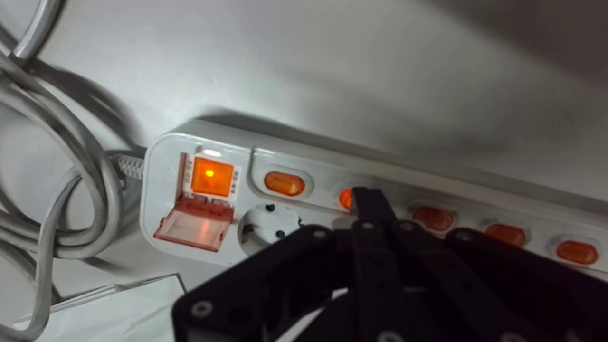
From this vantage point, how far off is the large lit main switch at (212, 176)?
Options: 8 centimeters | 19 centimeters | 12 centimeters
19 centimeters
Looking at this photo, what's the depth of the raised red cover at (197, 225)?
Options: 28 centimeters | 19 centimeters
19 centimeters
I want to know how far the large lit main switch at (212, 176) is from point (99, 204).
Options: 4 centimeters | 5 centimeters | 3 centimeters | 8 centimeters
8 centimeters
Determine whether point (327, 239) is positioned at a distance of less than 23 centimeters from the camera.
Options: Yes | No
Yes
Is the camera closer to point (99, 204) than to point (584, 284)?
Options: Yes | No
No
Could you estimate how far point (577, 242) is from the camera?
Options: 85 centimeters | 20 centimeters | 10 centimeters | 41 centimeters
20 centimeters
